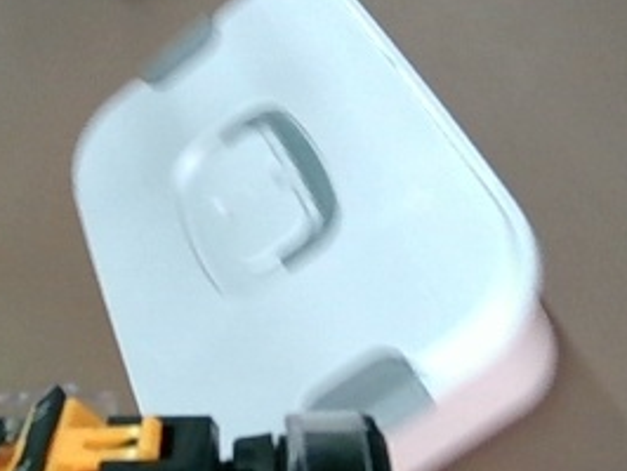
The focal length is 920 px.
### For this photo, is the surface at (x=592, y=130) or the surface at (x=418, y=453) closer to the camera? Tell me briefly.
The surface at (x=418, y=453) is in front.

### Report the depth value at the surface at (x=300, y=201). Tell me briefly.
It's 53.1 centimeters away.

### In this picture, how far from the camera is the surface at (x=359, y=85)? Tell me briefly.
Looks like 54.9 centimeters.

